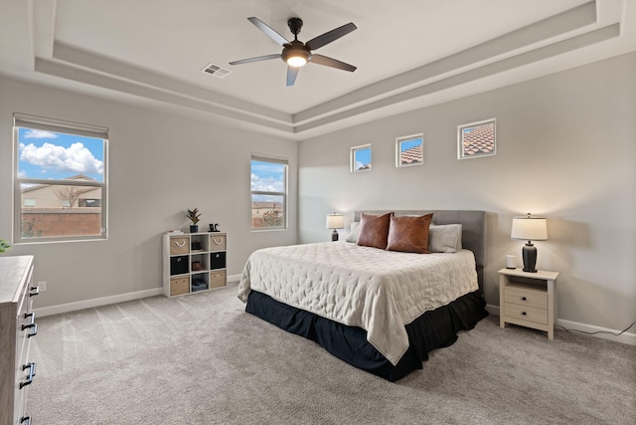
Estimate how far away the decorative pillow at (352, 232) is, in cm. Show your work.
Opposite edges: (356, 221), (350, 242)
True size ~ 33.2 cm
Size in the image = sqrt((356 - 350)**2 + (242 - 221)**2) = 22 px
Focal length ~ 300 px
Distance = focal length * true size / size in the image = 300 * 33.2 / 22 = 452.7 cm
